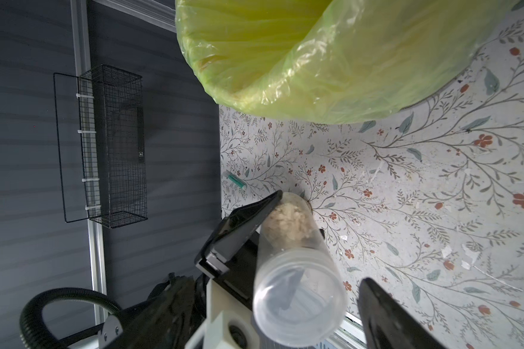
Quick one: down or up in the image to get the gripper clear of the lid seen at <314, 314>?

up

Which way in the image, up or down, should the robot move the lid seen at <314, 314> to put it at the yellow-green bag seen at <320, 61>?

up

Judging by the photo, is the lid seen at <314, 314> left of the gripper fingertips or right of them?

right

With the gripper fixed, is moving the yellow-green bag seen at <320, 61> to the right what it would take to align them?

No

